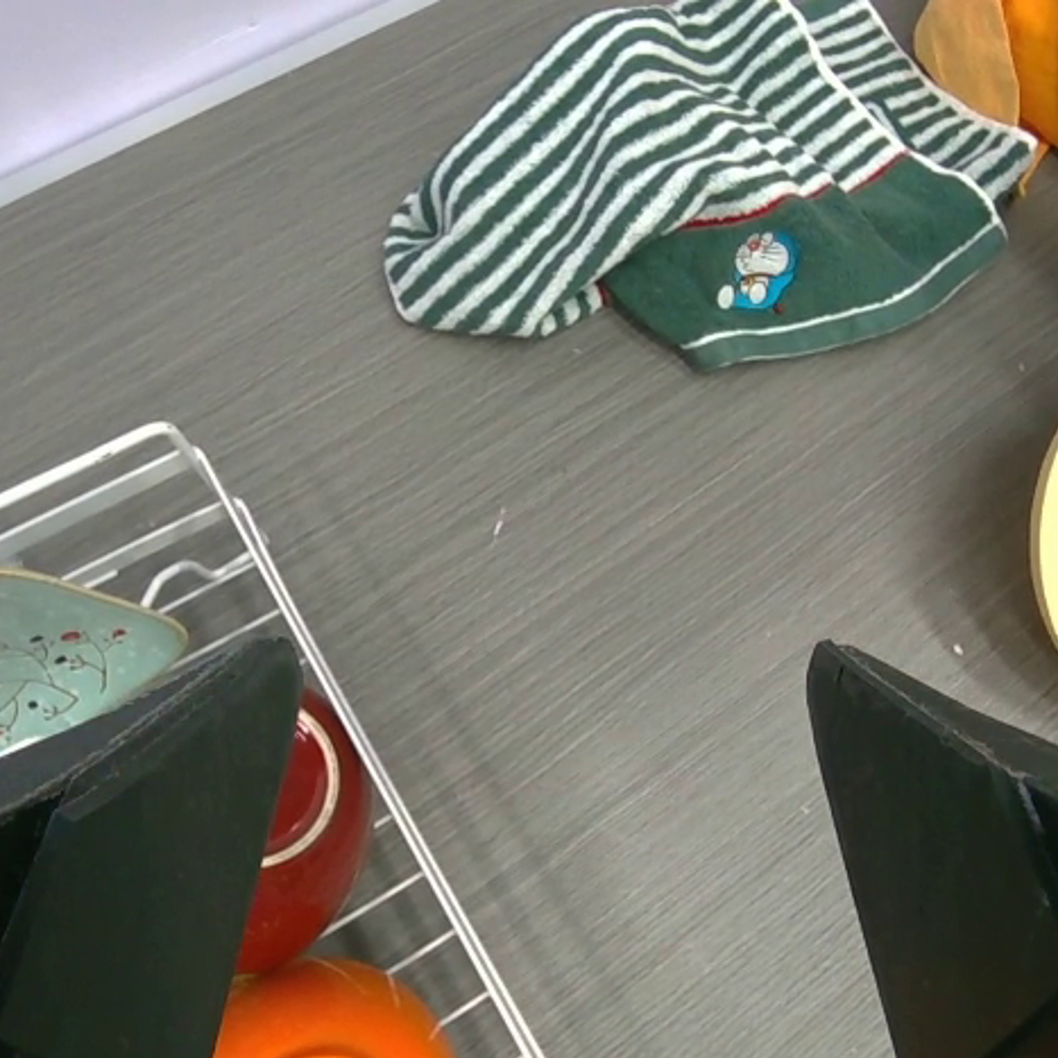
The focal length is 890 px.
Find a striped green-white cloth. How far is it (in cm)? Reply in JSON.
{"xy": [746, 171], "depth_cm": 44.7}
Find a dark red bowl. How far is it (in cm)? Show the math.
Position in the image: (320, 837)
Edge pixels: (288, 959), (345, 731)
Size in pixels = √((345 - 288)² + (959 - 731)²) = 235 px
Physical size ≈ 8.2 cm
Depth = focal length · physical size / size in pixels = 890 · 8.2 / 235 = 31.1 cm
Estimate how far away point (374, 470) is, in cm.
46.5
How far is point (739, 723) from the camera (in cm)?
43.0
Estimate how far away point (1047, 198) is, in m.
0.538
